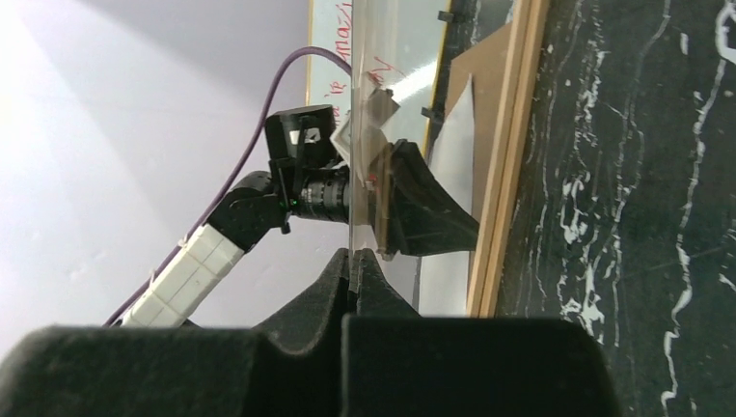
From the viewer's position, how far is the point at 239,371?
1.27 inches

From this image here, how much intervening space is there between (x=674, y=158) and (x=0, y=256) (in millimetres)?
1156

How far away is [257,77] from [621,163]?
0.776 meters

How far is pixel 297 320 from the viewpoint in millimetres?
80

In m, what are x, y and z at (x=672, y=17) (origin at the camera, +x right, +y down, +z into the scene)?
(0.140, -0.087, 0.187)

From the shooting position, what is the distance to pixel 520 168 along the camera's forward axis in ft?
1.141

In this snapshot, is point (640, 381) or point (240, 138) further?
point (240, 138)

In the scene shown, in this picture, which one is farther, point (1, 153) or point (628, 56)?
point (1, 153)

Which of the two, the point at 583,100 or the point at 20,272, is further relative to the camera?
the point at 20,272

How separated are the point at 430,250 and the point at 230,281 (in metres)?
0.622

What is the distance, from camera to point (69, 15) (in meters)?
0.826

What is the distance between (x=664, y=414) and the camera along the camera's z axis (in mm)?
169

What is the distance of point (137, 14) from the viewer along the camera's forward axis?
0.831 metres

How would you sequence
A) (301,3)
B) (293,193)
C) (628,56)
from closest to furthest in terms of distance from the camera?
(628,56)
(293,193)
(301,3)

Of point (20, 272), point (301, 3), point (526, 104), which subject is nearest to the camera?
point (526, 104)

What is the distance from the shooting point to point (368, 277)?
0.358 ft

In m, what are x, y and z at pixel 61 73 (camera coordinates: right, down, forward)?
(-0.619, -0.271, 0.844)

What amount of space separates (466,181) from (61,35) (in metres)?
0.858

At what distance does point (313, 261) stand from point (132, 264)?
0.387 m

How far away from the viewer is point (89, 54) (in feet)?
2.758

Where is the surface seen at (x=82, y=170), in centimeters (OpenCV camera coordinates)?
(-59.6, -8.0, 87.5)

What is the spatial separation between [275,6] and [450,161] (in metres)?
0.513

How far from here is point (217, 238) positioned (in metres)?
0.442
